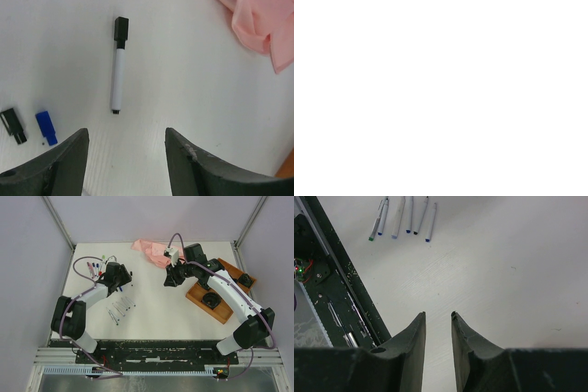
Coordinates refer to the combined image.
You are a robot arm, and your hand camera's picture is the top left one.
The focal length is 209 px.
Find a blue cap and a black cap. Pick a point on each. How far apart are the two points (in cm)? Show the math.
Blue cap: at (46, 128), depth ≈ 19.3 cm
Black cap: at (12, 126), depth ≈ 18.0 cm
Gap across the image ≈ 2.5 cm
Depth gap = 19.3 − 18.0 = 1.3 cm
Total distance = √(gap across the image² + depth gap²) = √(2.5² + 1.3²) = 2.8 cm
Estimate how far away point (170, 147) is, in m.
0.128
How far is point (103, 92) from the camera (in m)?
0.226
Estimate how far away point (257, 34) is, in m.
0.313
